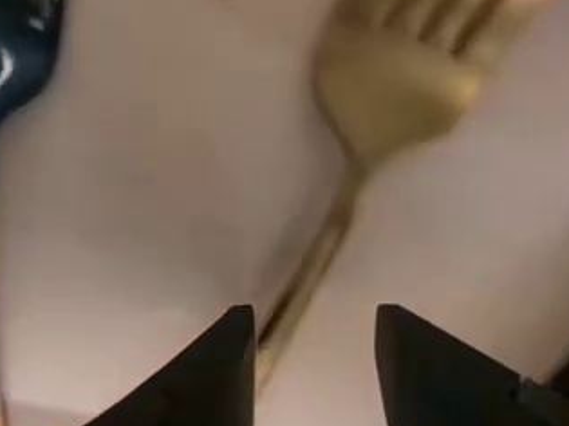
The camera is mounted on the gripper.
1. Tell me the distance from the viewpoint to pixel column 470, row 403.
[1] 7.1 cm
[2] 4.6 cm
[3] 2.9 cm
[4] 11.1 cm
1
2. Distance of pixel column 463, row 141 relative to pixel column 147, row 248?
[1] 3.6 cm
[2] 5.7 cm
2
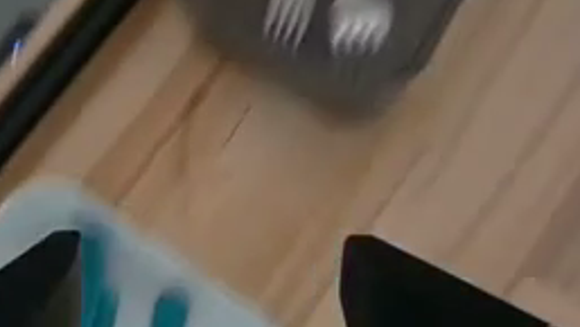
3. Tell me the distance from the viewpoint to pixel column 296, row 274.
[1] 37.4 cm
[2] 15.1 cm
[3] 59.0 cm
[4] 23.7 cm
1
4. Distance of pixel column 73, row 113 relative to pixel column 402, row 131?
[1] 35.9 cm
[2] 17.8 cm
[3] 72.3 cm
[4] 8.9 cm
2
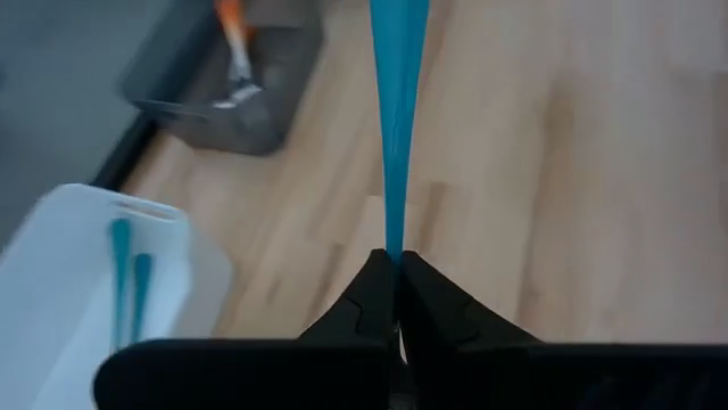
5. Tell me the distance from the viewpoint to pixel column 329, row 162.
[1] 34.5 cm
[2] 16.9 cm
1
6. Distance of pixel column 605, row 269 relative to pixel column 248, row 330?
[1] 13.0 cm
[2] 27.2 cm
2
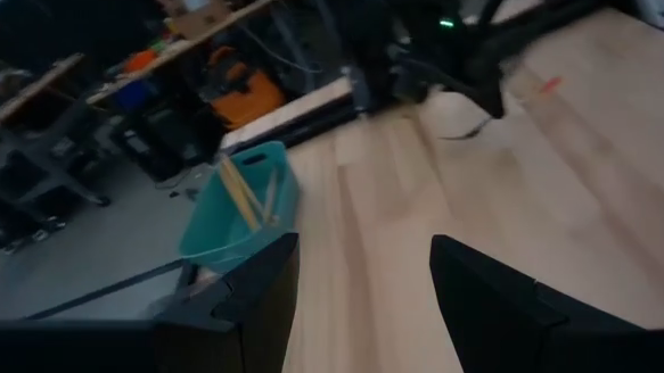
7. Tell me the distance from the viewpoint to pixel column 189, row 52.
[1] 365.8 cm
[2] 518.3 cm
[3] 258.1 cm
3
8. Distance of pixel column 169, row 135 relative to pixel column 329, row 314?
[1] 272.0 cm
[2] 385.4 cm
1
